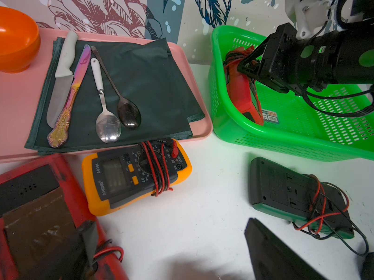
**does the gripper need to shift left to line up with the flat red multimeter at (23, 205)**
yep

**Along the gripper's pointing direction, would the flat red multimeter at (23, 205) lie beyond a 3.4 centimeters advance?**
yep

